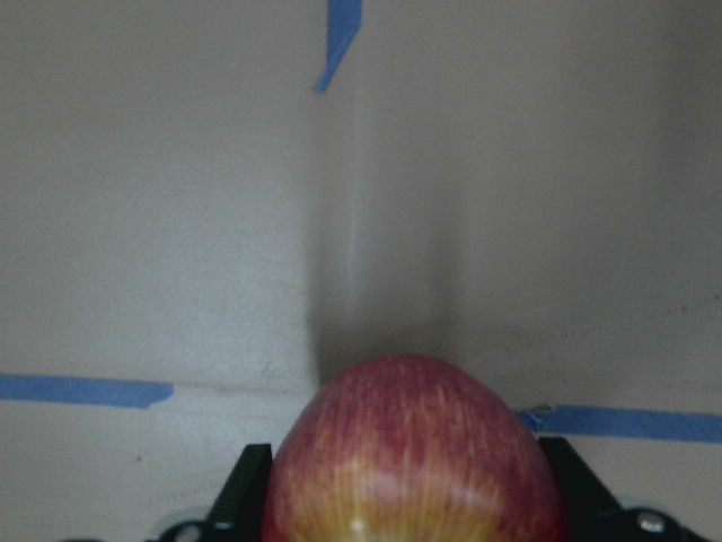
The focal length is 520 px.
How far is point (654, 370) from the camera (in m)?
0.151
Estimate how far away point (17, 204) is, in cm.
15.9
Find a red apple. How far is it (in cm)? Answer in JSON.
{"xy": [404, 452], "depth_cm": 11.5}
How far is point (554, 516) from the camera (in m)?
0.117
